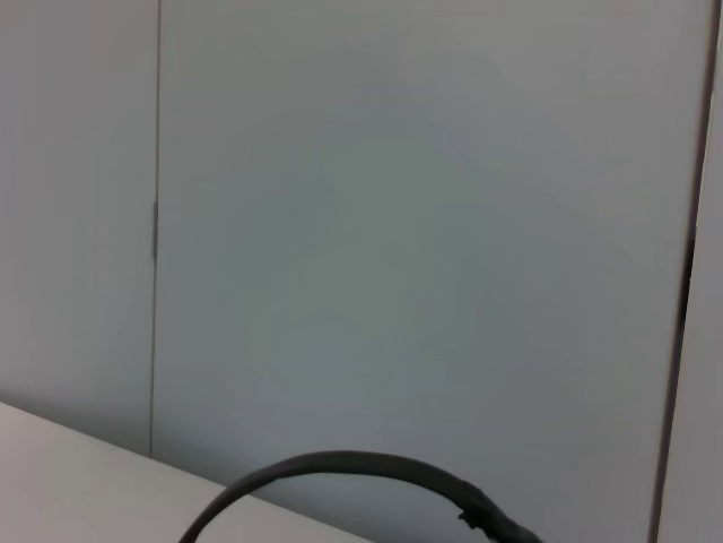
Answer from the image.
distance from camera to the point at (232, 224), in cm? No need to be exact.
51cm
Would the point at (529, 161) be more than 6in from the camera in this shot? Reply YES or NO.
YES
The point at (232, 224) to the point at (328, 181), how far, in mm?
93mm
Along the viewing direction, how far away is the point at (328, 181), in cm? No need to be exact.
46cm
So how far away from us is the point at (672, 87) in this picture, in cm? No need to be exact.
34cm
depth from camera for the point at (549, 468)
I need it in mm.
397mm
